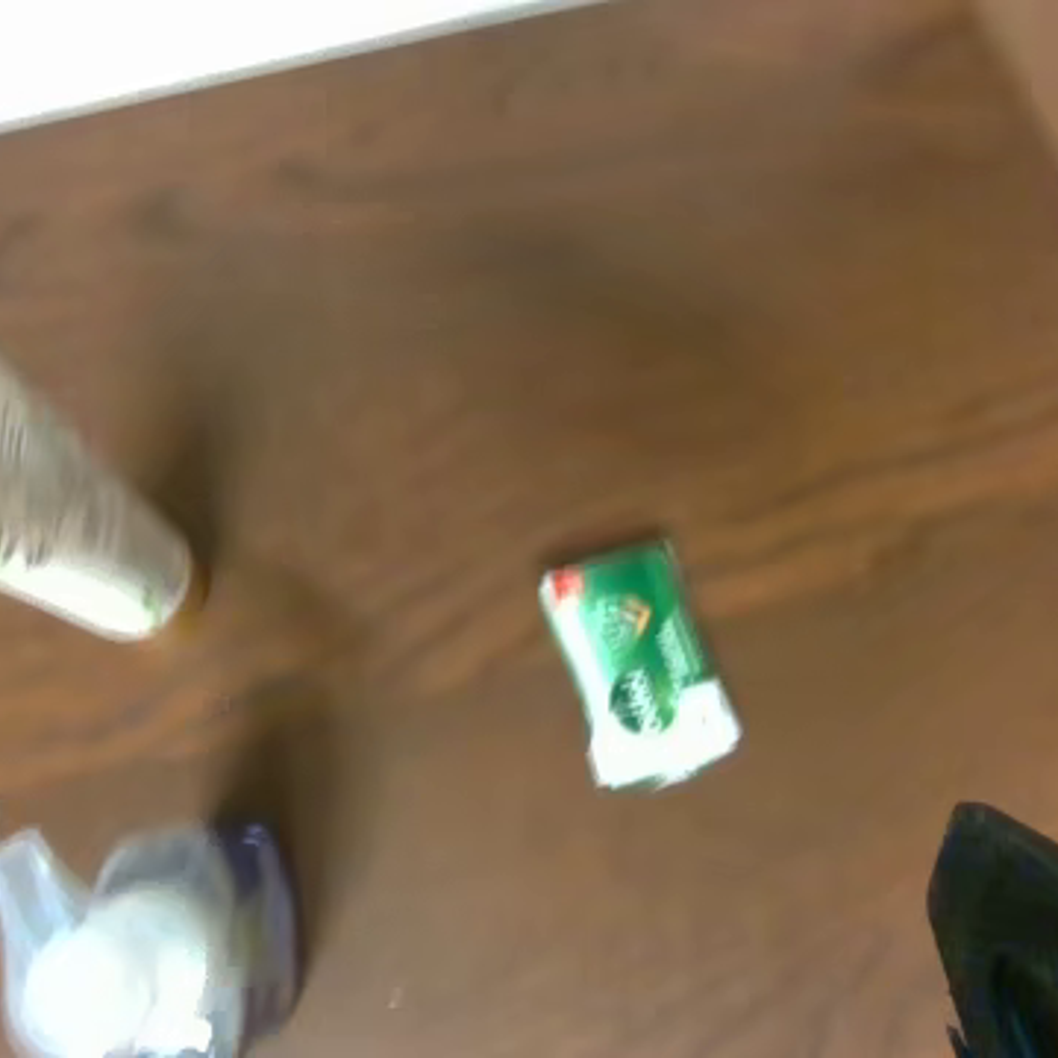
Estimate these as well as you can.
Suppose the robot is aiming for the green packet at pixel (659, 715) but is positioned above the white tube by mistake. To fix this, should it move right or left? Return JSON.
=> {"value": "right"}
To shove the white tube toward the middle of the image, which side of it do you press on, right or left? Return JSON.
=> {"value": "left"}
